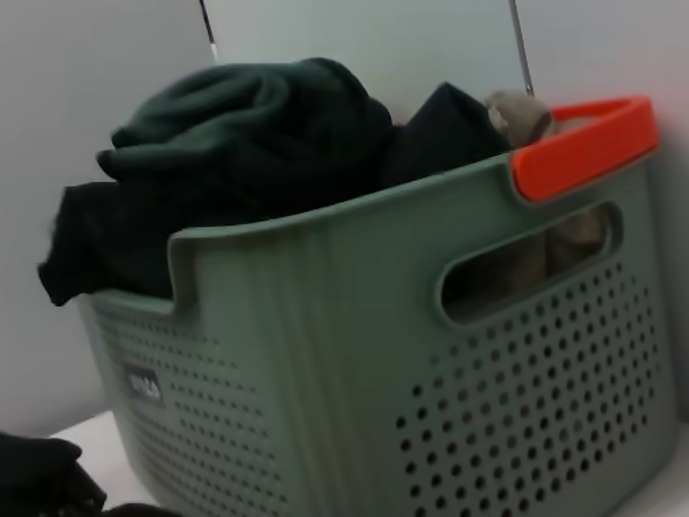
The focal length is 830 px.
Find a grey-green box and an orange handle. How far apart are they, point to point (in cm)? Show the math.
Grey-green box: at (466, 387), depth ≈ 37.8 cm
Orange handle: at (588, 141), depth ≈ 40.3 cm
Gap in the image plane ≈ 13.0 cm
Depth gap = 40.3 - 37.8 = 2.5 cm
Distance = √(gap in the image plane² + depth gap²) = √(13.0² + 2.5²) = 13.2 cm
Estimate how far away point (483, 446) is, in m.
0.39
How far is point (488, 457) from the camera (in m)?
0.39
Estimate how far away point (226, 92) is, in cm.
57.0
